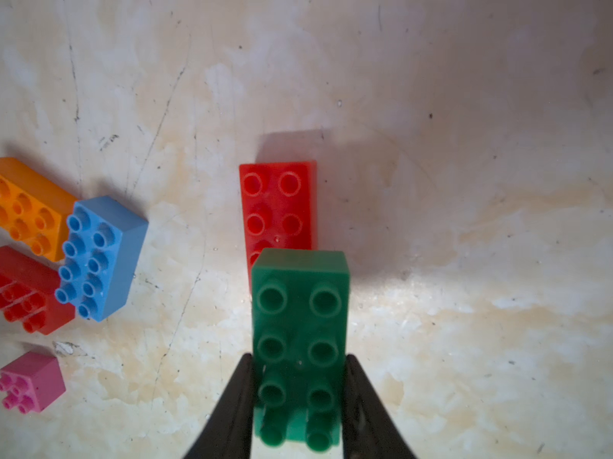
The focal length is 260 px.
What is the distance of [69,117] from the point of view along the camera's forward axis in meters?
0.141

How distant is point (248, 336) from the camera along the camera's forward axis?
15.7 cm

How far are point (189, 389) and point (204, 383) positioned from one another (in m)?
0.015

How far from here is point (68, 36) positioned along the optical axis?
0.425ft

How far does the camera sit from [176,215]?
0.145 meters

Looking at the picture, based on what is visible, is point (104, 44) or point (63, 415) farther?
point (63, 415)

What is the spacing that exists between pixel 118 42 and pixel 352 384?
18.2 cm

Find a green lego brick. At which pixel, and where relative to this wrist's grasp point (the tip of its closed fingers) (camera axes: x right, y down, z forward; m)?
(301, 337), offset (0.004, -0.016, -0.011)

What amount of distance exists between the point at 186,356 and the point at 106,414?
0.106 m

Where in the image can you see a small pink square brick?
[31, 382]

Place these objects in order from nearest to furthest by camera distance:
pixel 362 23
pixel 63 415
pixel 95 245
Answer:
pixel 362 23 → pixel 95 245 → pixel 63 415

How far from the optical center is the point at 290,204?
11.0 centimetres

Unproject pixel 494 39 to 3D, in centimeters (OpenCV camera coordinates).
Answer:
(7.3, -7.0, 10.6)

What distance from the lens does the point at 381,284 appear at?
0.443 ft

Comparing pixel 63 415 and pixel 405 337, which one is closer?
pixel 405 337

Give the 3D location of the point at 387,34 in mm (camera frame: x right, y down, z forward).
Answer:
(34, -76, 110)

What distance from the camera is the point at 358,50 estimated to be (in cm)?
11.3

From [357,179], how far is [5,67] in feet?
0.708

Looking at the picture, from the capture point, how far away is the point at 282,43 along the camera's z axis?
0.380 ft
